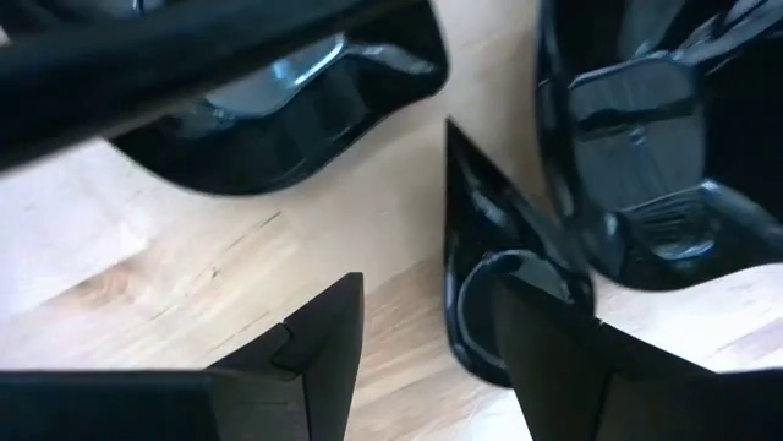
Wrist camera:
What left-right and up-down translation of the end effector aligns it with the glossy black teardrop-shaped mini plate seen at [504, 239], leaving depth alone? (Unit: cm)
right by 2.3, up by 1.0

Quick check: fingertips to the glossy black teardrop-shaped mini plate seen at [504, 239], along the approach axis, how far? (Unit: cm) Leave out the unit.
1.4

